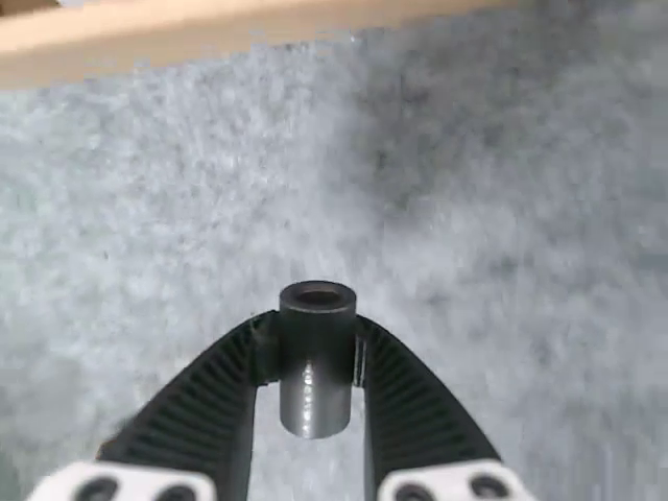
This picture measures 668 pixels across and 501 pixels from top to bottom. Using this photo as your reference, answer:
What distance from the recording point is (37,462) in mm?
210

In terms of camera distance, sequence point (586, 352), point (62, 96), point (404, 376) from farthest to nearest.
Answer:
1. point (586, 352)
2. point (62, 96)
3. point (404, 376)

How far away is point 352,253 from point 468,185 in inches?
1.84

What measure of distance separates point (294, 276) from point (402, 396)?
0.274ft

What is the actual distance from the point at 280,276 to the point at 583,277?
111mm

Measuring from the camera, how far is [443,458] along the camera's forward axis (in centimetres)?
8.3

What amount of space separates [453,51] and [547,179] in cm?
5.3

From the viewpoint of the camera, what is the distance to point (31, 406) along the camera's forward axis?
19.8 cm

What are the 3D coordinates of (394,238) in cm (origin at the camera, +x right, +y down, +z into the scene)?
(1.8, -0.4, 16.8)

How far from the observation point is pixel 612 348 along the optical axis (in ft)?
0.593

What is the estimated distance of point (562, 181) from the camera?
15.9 centimetres

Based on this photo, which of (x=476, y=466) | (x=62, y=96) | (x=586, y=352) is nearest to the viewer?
(x=476, y=466)

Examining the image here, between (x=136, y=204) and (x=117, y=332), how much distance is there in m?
0.054

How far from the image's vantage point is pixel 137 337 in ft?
0.608

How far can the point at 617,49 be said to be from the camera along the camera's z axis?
14.4 centimetres

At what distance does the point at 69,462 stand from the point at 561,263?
22.2 centimetres

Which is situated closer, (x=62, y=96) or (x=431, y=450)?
(x=431, y=450)

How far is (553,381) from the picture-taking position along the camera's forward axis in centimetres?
18.7

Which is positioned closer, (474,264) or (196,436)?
(196,436)

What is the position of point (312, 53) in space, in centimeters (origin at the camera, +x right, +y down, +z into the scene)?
(-1.0, -6.2, 14.8)

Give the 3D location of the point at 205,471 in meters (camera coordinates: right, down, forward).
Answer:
(-0.023, 0.037, 0.079)

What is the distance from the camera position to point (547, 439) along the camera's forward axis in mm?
197

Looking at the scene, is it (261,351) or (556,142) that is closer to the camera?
(261,351)
